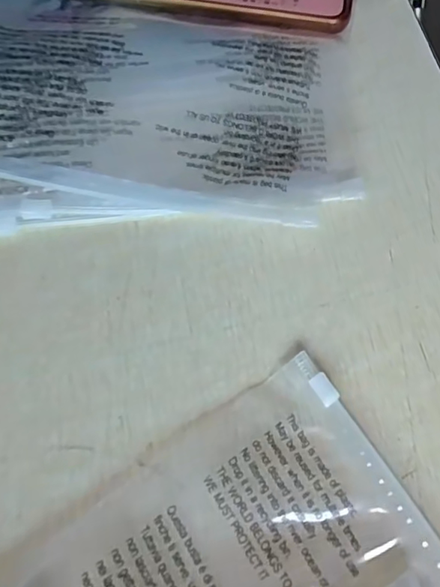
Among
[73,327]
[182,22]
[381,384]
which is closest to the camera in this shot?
[381,384]

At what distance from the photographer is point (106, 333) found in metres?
0.23

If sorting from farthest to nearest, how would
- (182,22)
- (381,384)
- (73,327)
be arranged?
(182,22), (73,327), (381,384)

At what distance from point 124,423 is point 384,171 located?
0.15 meters

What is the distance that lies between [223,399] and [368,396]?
5.6 cm

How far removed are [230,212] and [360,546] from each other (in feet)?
0.44

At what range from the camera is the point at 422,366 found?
0.20 meters

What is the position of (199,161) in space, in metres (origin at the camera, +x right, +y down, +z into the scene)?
(-0.008, -0.063, 0.235)

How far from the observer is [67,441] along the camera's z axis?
0.22 meters

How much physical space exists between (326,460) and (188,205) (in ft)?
0.39

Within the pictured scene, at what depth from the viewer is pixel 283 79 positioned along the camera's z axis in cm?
24.0

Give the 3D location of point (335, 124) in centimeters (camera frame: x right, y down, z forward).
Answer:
(5.8, -8.5, 23.9)

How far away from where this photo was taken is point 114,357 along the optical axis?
0.23m

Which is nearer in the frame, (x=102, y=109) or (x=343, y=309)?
(x=343, y=309)

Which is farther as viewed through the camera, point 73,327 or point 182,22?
point 182,22

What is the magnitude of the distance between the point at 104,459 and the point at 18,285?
0.08m

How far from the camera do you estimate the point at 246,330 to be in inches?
8.65

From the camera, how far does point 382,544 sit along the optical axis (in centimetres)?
18.4

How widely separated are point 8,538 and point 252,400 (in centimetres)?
9.1

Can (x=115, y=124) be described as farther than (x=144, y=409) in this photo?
Yes

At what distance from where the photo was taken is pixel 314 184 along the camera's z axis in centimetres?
22.8

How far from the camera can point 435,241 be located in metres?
0.22

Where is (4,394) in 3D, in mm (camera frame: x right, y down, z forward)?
(-77, 34, 226)
